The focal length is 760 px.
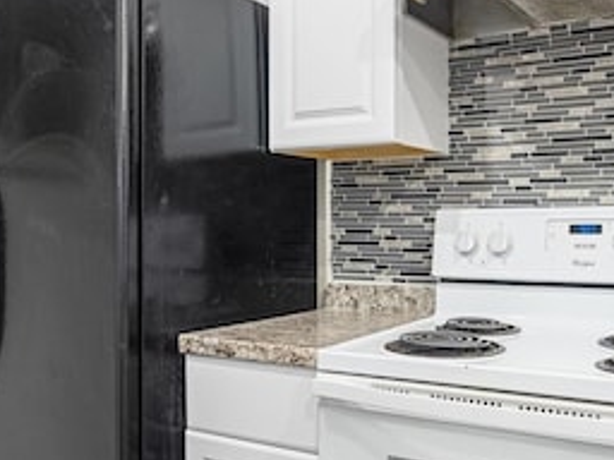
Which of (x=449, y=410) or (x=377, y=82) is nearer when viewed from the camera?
(x=449, y=410)

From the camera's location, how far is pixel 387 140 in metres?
1.85

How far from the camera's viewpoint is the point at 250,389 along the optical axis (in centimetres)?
165

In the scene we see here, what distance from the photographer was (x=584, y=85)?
1906 millimetres

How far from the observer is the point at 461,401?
1.29 m

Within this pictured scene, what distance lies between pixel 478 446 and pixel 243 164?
99 centimetres

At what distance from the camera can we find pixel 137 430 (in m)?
1.65

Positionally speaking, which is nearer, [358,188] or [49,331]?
[49,331]

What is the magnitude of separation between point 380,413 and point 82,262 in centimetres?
73

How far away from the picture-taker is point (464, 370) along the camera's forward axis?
1.30m

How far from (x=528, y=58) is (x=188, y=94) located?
0.89m

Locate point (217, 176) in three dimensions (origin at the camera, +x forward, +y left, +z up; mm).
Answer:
(1882, 219, 131)

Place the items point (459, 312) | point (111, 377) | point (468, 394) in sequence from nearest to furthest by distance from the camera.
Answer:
point (468, 394) < point (111, 377) < point (459, 312)

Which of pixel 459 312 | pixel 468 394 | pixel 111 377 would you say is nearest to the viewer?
pixel 468 394

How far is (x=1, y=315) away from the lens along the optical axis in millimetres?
1822

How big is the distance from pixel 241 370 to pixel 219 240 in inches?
14.0

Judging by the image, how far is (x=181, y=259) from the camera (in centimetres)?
175

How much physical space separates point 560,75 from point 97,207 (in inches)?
46.9

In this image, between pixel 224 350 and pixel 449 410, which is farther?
pixel 224 350

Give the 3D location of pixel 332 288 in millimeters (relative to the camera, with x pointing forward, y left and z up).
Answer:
(2285, -79, -180)

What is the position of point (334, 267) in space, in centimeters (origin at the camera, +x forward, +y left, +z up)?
(231, -9, -12)

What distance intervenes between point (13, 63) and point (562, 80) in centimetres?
135

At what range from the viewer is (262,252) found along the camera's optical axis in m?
2.03
